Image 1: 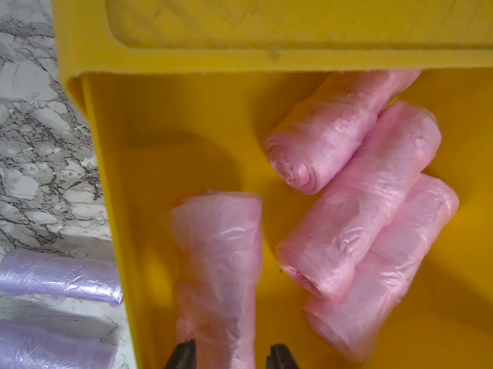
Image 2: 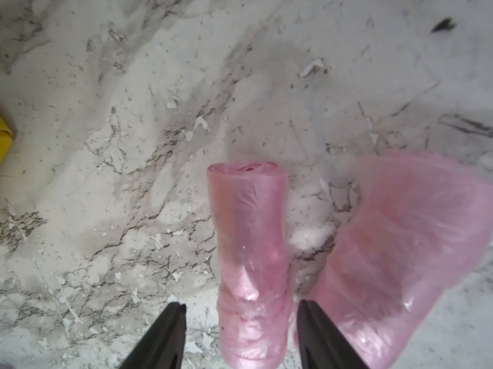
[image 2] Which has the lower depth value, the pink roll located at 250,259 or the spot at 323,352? The nearer one is the spot at 323,352.
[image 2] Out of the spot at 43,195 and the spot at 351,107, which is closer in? The closer one is the spot at 351,107.
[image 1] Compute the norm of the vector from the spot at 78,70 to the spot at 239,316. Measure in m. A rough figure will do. 0.09 meters
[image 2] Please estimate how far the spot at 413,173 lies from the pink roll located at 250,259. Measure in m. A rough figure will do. Around 0.07 meters.
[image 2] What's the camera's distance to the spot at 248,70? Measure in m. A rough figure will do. That's 0.12 meters.
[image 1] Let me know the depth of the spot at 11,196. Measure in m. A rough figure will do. About 0.24 meters from the camera.
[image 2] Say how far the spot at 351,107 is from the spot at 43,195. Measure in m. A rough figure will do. Estimated: 0.22 meters.
